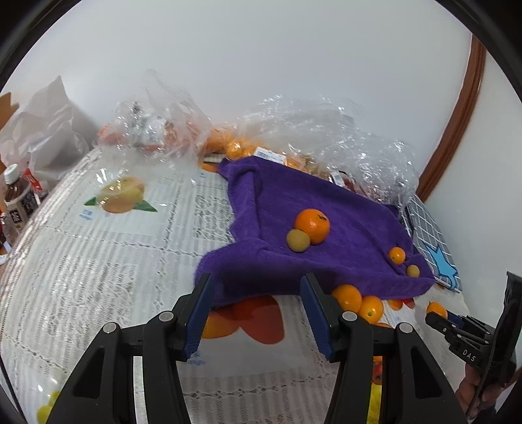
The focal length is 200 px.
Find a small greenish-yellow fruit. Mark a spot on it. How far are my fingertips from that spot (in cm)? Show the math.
Where the fingertips would meet: pixel (257, 278), depth ≈ 13.1 cm
Small greenish-yellow fruit: pixel (298, 240), depth ≈ 20.8 cm
Forward = object depth - fingertip depth = 20.8 - 13.1 = 7.7 cm
Right of the fingertips ≈ 4.3 cm
Down from the fingertips ≈ -1.9 cm
Straight-line distance = sqrt(forward^2 + right^2 + down^2) = sqrt(7.7^2 + 4.3^2 + (-1.9)^2) = 9.0 cm
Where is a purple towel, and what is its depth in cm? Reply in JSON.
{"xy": [267, 193], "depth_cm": 29.4}
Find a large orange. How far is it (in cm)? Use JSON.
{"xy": [372, 308], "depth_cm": 16.0}
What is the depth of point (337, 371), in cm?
12.6
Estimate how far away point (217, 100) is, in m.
0.35
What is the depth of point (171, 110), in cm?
24.2
